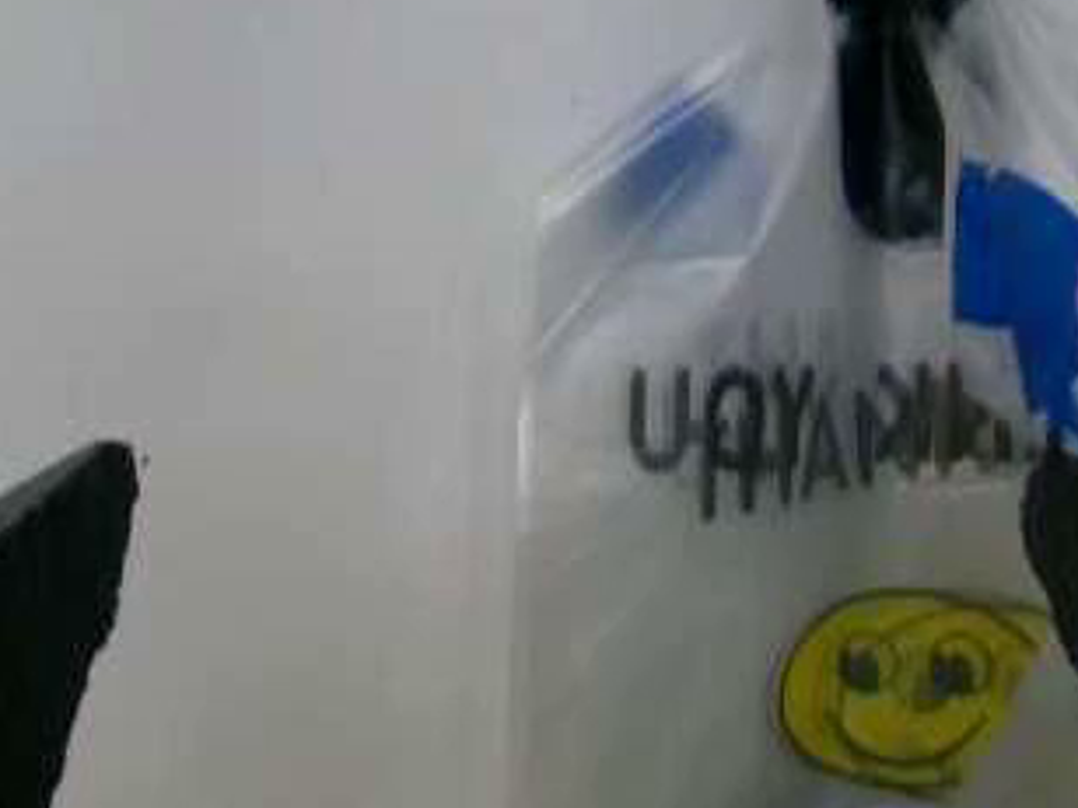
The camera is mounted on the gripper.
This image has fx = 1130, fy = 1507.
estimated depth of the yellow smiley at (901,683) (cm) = 44.9
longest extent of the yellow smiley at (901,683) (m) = 0.086
